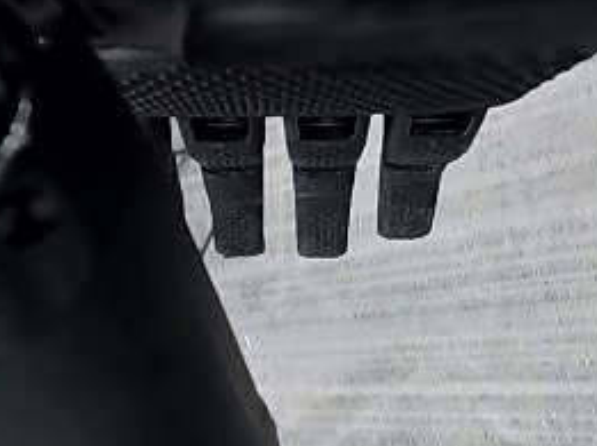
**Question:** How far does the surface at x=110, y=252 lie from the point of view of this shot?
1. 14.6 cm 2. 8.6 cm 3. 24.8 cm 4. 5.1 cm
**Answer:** 4. 5.1 cm

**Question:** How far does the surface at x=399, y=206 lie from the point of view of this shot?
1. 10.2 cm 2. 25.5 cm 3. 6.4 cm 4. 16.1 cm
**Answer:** 4. 16.1 cm

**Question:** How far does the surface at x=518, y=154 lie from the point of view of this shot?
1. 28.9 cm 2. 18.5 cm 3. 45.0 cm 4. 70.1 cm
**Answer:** 4. 70.1 cm

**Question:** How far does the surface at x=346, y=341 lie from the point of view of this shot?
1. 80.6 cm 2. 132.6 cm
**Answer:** 1. 80.6 cm

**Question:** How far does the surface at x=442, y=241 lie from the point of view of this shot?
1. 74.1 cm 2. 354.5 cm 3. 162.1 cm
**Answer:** 1. 74.1 cm

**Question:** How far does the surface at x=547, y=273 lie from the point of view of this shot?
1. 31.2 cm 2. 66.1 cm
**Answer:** 2. 66.1 cm

